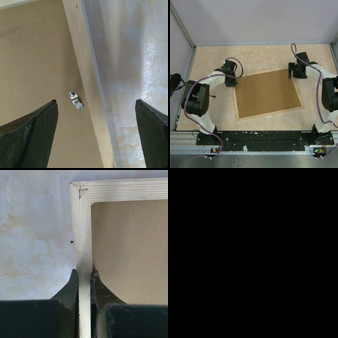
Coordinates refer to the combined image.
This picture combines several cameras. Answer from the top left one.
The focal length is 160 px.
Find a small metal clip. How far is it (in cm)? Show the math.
Location: (75, 100)
Opposite edges: (70, 91), (81, 109)
Size in the image = √((81 - 70)² + (109 - 91)²) = 21 px
True size ≈ 2.5 cm
Depth = focal length × true size / size in the image = 160 × 2.5 / 21 = 19.0 cm
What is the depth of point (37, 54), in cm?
16.3
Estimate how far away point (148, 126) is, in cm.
11.0
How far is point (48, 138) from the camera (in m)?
0.118
